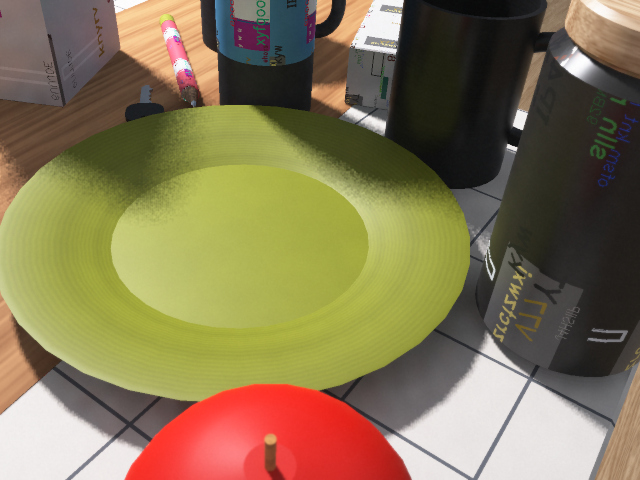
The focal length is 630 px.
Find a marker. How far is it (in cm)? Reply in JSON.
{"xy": [179, 60], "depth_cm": 43.5}
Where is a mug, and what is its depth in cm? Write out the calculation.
Location: (462, 83)
Edges: (392, 79), (520, 97)
Span in the image = √((520 − 392)² + (97 − 79)²) = 129 px
Real span ≈ 6.8 cm
Distance = focal length × real span / span in the image = 630 × 6.8 / 129 = 33.2 cm
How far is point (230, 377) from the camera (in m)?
0.23
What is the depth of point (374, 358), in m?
0.24
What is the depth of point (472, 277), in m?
0.30
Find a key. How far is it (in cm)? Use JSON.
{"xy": [143, 106], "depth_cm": 40.0}
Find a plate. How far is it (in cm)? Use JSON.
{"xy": [232, 252], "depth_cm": 29.6}
